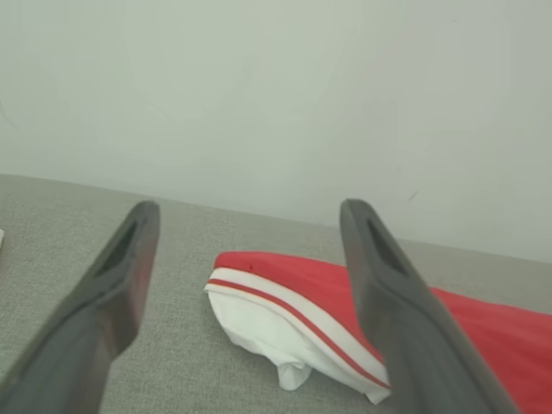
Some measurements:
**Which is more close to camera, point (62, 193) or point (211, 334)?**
point (211, 334)

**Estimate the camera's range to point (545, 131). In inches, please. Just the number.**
25.3

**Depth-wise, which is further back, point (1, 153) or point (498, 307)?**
point (1, 153)

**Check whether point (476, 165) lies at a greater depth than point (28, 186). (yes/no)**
yes

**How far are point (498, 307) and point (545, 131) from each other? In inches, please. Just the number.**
16.8

